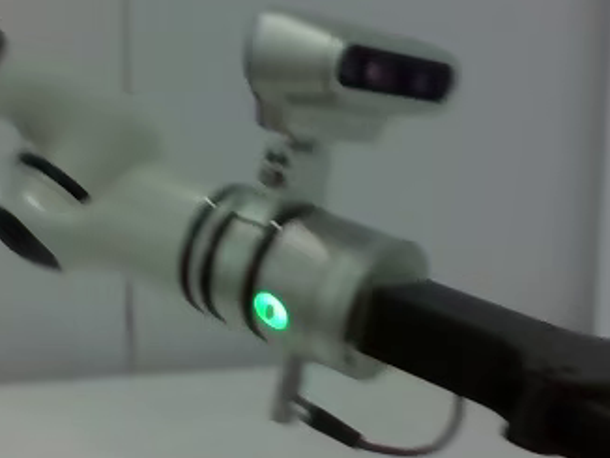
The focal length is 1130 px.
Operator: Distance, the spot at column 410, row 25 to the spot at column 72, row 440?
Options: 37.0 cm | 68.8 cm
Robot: 37.0 cm
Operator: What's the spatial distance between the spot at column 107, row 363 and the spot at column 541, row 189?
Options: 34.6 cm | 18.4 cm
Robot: 34.6 cm
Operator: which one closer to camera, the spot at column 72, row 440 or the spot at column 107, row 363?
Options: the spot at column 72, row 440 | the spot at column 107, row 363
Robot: the spot at column 72, row 440
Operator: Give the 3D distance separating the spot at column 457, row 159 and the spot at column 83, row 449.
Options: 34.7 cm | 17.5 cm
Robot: 34.7 cm
